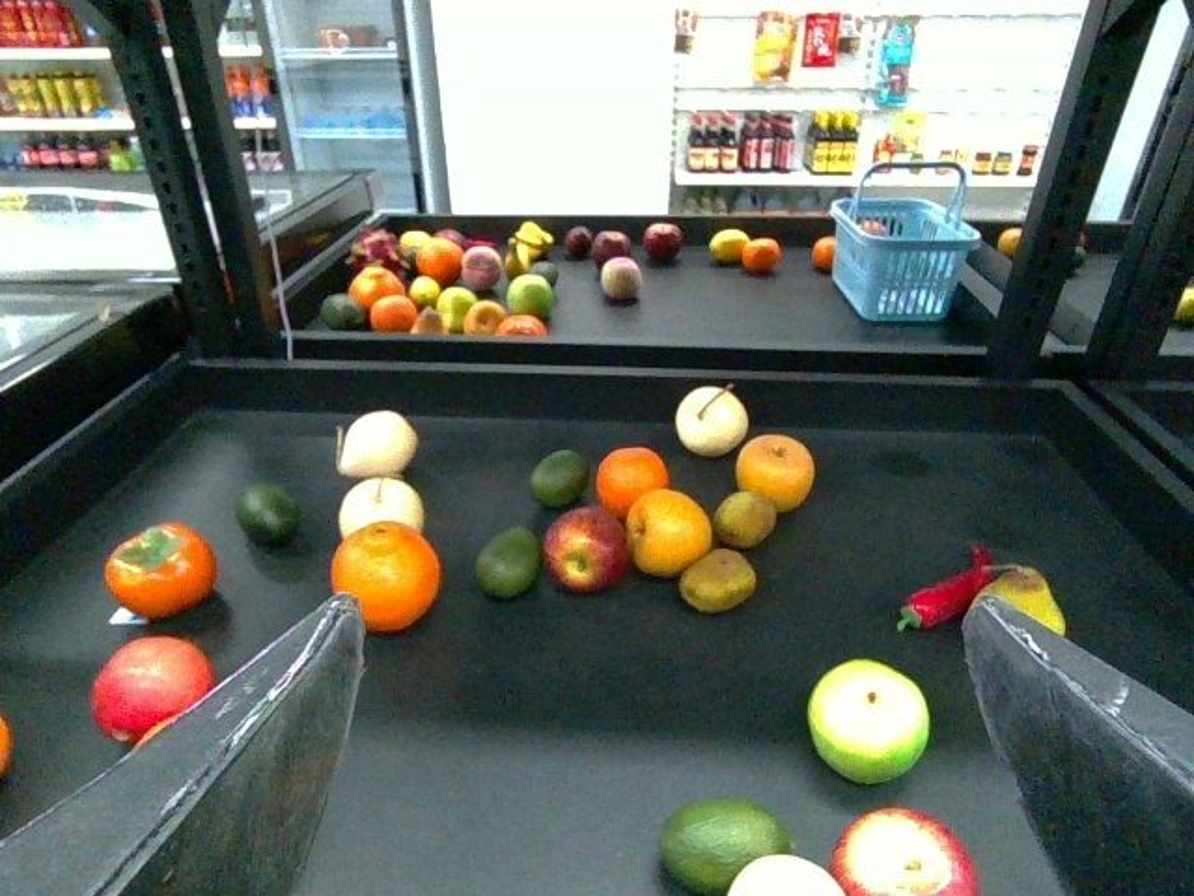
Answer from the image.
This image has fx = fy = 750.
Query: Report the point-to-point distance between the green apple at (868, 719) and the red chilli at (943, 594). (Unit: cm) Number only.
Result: 20.9
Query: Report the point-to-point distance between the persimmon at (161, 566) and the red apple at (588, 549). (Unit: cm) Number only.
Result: 38.9
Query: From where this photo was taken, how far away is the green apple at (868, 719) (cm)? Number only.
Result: 52.4
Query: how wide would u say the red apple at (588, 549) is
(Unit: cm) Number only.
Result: 8.0
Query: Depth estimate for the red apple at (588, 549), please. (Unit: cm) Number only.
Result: 69.8
